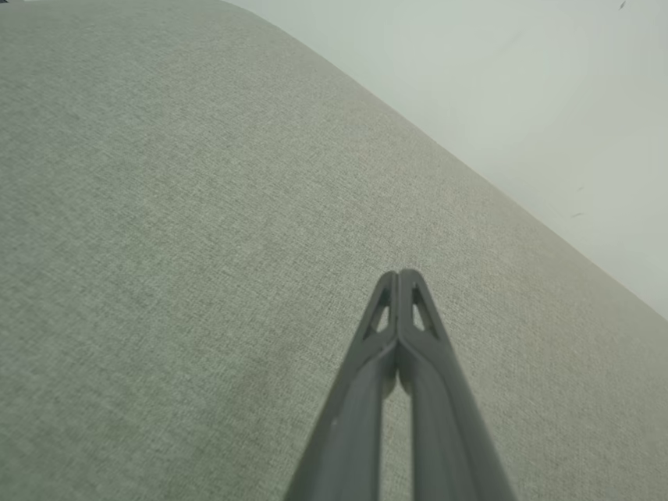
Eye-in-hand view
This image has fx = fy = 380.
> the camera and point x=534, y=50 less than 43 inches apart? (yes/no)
Yes
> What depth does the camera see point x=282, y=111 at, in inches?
12.3 inches
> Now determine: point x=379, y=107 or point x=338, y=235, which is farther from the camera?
Point x=379, y=107
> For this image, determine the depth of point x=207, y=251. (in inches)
7.8 inches
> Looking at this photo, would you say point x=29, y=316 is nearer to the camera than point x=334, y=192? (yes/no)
Yes
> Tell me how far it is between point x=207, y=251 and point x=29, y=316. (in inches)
2.8 inches
